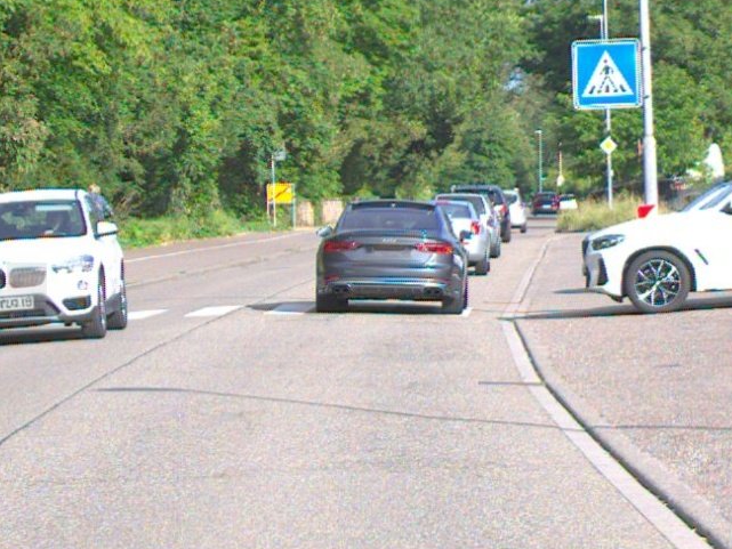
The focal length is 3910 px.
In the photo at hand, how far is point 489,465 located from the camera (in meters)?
20.3

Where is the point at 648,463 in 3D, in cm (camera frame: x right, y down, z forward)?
(147, 98, 2052)

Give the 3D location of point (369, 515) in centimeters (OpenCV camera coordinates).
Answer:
(1, 105, 1713)

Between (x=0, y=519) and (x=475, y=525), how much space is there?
2.28 meters

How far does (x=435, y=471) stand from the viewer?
19.6m

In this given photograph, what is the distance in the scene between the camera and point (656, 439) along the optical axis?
22081 millimetres

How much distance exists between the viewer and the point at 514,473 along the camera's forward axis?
19.7 meters

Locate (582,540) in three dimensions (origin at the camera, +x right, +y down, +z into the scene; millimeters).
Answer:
(873, 1061, 15747)

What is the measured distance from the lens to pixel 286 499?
17.9m

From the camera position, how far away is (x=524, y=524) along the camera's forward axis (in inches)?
653

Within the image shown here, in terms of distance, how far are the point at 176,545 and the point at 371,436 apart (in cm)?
692

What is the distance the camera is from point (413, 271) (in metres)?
47.2

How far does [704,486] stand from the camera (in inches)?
712

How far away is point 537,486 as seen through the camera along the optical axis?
61.3 feet
